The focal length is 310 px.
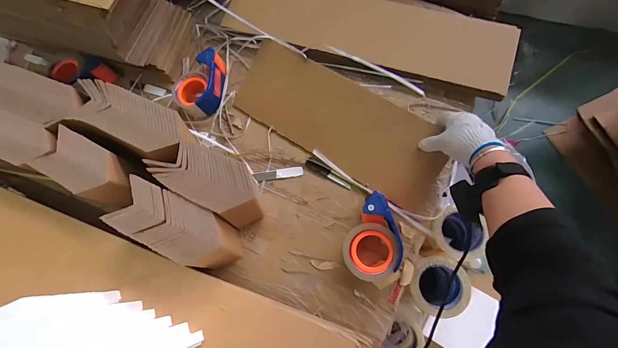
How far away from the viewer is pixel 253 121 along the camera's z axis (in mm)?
676

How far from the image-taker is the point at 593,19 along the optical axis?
46.99 inches

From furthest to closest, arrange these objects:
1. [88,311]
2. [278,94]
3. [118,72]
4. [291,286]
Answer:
[118,72] → [278,94] → [291,286] → [88,311]

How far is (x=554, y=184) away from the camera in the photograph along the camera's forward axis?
1591 mm

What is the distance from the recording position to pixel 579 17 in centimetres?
122.4

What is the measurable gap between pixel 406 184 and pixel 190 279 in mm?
421

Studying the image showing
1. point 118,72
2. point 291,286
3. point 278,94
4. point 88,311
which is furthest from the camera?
point 118,72

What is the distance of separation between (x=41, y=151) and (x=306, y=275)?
52.0 centimetres

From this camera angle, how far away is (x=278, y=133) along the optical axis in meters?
0.665

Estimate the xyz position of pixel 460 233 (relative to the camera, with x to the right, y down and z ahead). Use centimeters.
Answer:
(28.9, 11.4, 59.0)

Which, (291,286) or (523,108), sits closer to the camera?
(291,286)

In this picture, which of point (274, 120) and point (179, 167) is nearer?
point (179, 167)

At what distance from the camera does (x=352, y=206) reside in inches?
23.76

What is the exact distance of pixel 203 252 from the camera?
0.457m

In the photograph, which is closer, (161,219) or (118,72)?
(161,219)

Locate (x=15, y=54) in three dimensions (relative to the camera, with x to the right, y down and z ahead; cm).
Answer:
(-78.0, -31.7, 81.8)

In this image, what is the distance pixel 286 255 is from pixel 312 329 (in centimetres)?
15.6

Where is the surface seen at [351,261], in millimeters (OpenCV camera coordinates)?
(74, 152, 535)

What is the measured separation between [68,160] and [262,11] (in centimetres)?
53.6

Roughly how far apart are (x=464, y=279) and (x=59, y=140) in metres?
0.774

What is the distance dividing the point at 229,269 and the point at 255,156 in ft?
0.765

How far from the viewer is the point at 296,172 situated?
25.03 inches

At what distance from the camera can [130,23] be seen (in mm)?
591
